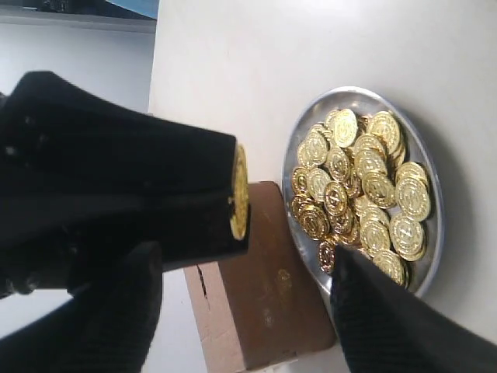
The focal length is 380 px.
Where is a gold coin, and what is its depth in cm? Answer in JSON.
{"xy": [411, 193], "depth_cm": 28.9}
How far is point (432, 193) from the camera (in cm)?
27.6
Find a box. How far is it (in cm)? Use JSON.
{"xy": [261, 315], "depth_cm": 38.7}
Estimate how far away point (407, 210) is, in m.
0.297
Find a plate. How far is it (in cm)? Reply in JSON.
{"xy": [361, 100], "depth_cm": 33.0}
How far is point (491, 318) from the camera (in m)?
0.254
